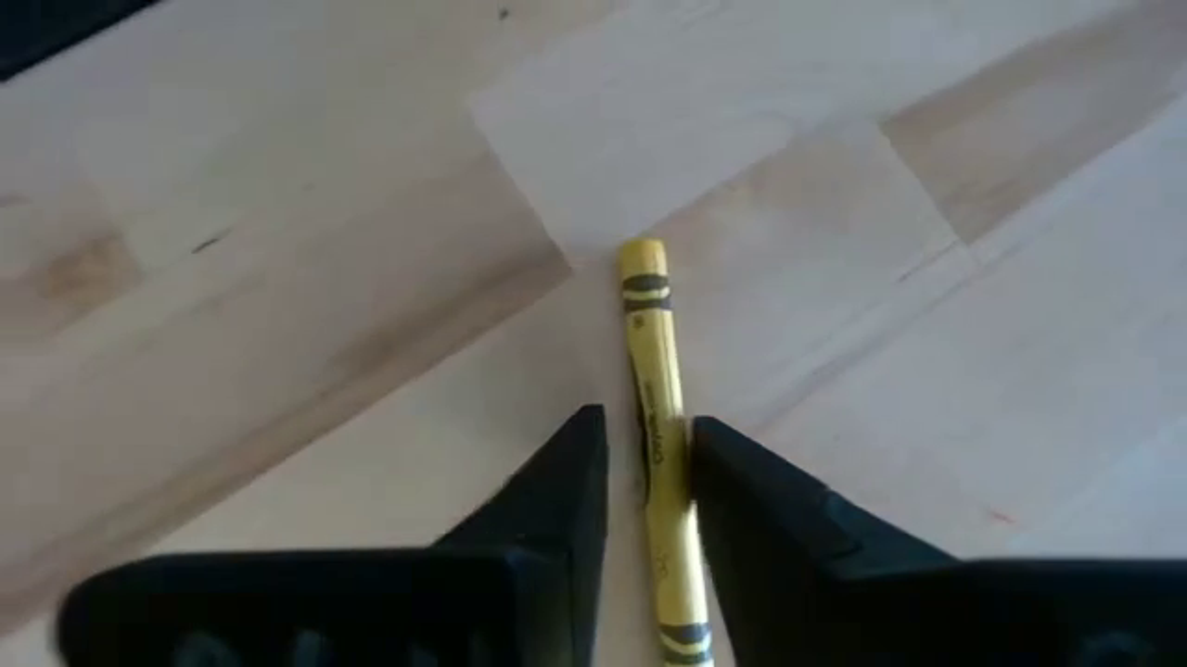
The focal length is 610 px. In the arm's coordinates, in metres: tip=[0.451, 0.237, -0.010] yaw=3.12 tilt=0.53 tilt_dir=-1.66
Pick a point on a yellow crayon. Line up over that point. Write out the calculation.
Yellow crayon: pixel (657, 417)
Where the gripper would land: (663, 434)
Offset right in the image: about -0.003 m
Offset up in the image: about 0.003 m
Image right, in the arm's axes = (cos(yaw), sin(yaw)) = (cos(3.12), sin(3.12)) = (-1.000, 0.022)
Image up, in the arm's axes = (-sin(yaw), cos(yaw)) = (-0.022, -1.000)
Move = offset right * image right + offset up * image up = -0.003 * (-1.000, 0.022) + 0.003 * (-0.022, -1.000) = (0.003, -0.003) m
Goal = tip + move = (0.451, 0.237) + (0.003, -0.003) = (0.454, 0.234) m
Distance to move = sqrt(0.003^2 + (-0.003)^2) = 0.004 m
Already lined up (within 0.02 m)? 0.004 < 0.02, so yes
